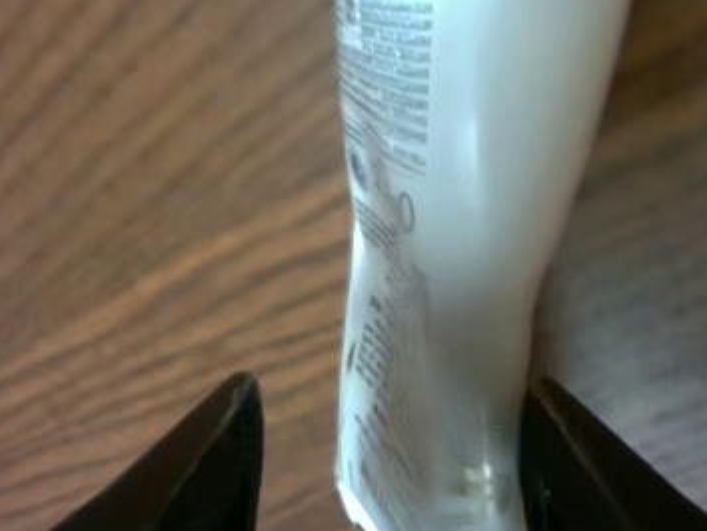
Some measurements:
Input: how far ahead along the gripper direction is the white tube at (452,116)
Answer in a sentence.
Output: To be level with the white tube at (452,116), the gripper must still advance 2.8 cm.
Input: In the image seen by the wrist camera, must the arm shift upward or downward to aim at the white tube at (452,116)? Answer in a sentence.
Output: To point right at the white tube at (452,116), the image-frame shift for the gripper is up.
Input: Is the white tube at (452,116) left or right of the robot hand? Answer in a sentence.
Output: The lateral correction needed for the white tube at (452,116) is to the right.
